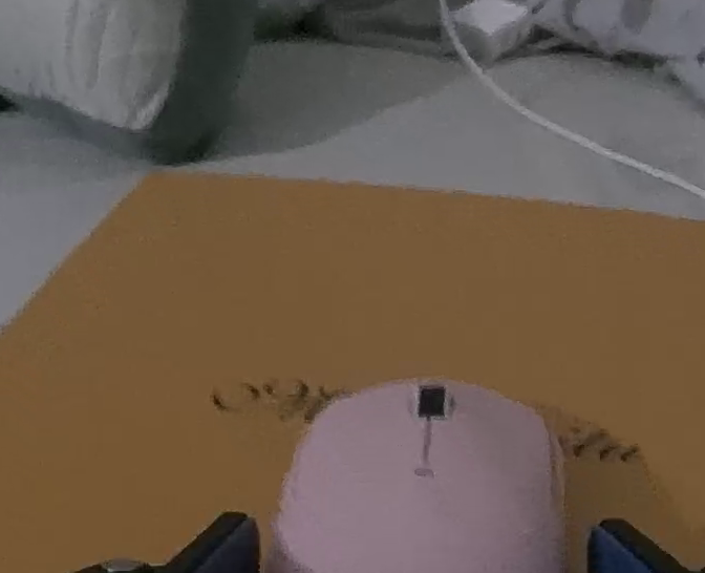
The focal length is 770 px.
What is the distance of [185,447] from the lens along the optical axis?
0.637 feet

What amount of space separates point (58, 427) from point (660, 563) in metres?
0.16

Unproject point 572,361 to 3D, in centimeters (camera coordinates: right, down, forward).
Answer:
(6.2, 2.1, 21.5)

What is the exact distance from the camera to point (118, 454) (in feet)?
0.63

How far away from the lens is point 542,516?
11.8 centimetres

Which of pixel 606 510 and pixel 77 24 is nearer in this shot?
pixel 606 510

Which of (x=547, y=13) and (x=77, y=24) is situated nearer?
(x=77, y=24)

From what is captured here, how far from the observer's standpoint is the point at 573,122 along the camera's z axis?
1.597ft

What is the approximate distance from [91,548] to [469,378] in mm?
107

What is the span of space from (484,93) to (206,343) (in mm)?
354

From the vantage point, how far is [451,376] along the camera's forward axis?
212 millimetres

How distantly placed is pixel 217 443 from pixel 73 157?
323 mm

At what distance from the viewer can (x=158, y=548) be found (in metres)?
0.17

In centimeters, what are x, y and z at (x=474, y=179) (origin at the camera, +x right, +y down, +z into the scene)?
(6.5, -5.8, 41.9)

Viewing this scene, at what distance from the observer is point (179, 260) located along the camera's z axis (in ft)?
0.88

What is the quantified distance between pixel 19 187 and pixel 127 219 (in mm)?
177

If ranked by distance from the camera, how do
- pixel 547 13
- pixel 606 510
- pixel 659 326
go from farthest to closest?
pixel 547 13
pixel 659 326
pixel 606 510

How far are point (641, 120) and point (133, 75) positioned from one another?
0.32m

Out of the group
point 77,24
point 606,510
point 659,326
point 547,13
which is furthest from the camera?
point 547,13

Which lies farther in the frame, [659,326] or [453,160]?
[453,160]

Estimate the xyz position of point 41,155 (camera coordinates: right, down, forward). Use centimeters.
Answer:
(-19.8, -8.4, 47.0)

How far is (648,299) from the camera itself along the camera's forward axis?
0.24 meters

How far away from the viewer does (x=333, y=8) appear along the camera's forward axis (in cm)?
60.8
